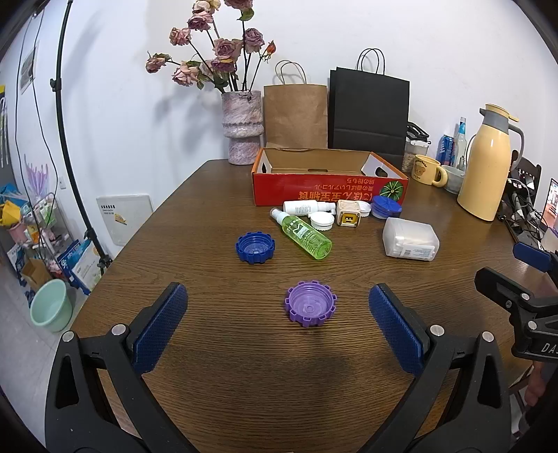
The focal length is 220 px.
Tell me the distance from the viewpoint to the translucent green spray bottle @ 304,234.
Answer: 30.0 centimeters
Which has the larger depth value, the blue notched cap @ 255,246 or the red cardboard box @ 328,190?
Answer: the red cardboard box
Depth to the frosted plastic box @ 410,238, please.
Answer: 27.0 centimeters
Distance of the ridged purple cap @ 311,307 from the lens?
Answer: 21.2 centimeters
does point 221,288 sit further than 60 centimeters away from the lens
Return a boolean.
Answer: false
